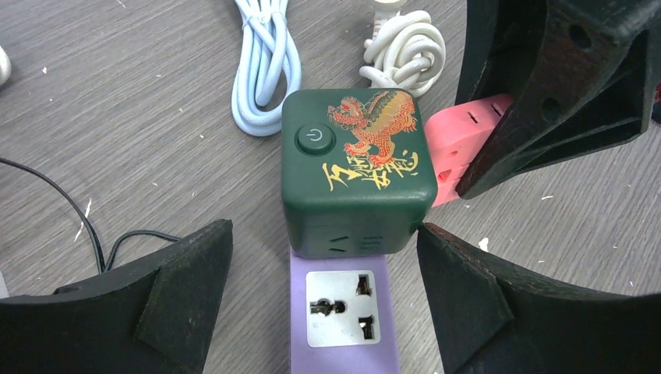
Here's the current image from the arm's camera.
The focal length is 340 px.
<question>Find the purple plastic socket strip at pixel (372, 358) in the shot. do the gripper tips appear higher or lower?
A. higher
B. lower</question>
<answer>A.</answer>
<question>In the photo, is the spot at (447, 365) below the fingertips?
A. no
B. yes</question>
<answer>B.</answer>
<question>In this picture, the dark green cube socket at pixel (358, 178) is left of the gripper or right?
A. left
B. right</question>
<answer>B.</answer>
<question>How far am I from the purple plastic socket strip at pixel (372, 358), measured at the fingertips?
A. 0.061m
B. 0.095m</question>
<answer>A.</answer>
